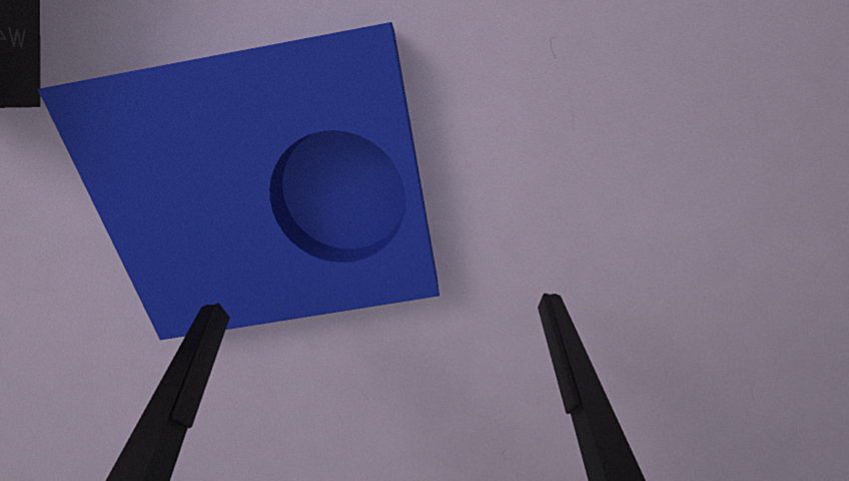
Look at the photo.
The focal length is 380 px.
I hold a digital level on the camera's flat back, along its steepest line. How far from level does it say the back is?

Around 20 deg

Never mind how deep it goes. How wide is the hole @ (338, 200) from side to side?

Around 4.4 cm

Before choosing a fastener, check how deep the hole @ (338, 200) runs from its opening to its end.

Around 1.3 cm

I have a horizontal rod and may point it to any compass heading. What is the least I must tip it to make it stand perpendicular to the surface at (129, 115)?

Around 90 deg

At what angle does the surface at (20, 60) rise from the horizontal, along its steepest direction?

Around 90 deg

